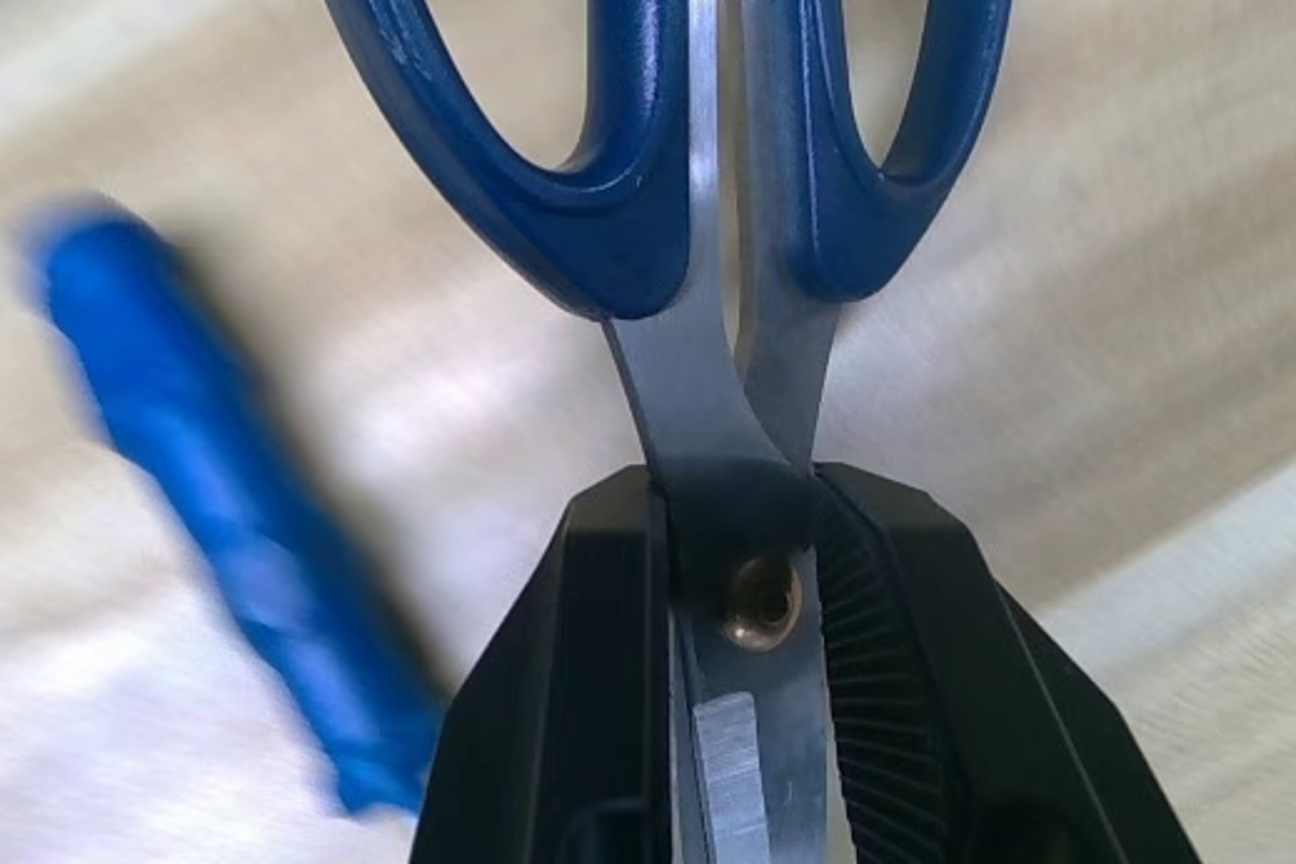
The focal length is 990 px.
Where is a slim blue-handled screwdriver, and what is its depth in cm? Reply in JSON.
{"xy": [235, 503], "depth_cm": 12.9}
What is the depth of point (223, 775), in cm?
13.8
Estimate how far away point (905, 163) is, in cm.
10.0
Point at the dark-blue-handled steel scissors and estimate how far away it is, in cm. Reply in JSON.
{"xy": [722, 230], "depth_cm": 9.6}
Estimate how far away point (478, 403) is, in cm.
13.9
